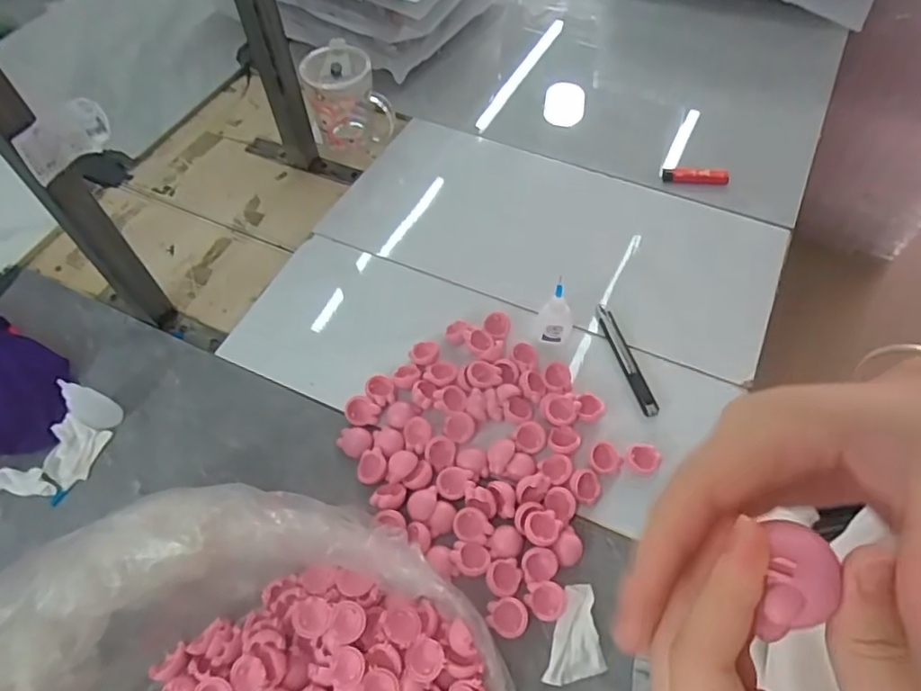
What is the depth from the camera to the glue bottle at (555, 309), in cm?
60.2
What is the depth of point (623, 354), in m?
0.61
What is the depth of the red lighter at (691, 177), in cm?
75.7
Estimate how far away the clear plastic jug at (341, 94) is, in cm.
78.4
